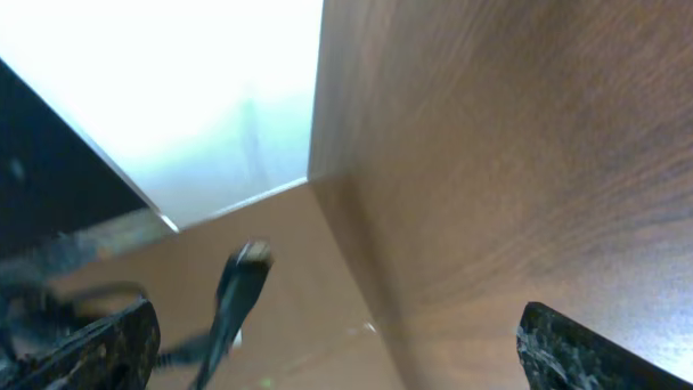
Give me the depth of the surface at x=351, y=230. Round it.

Approx. 80cm

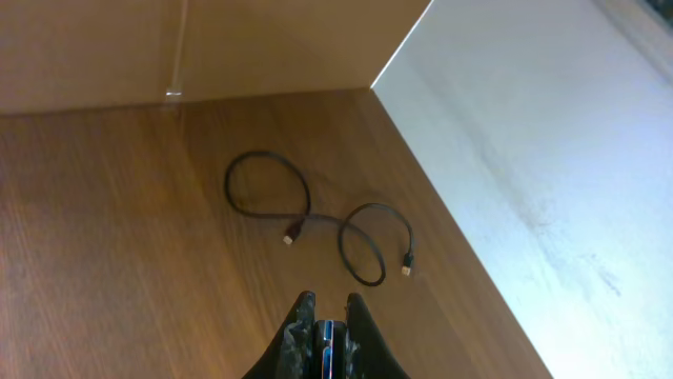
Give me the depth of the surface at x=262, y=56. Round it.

Approx. 52cm

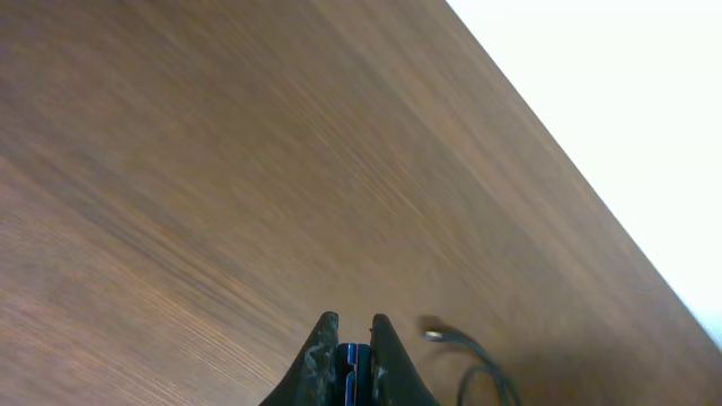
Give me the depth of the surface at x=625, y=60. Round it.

Approx. 38cm

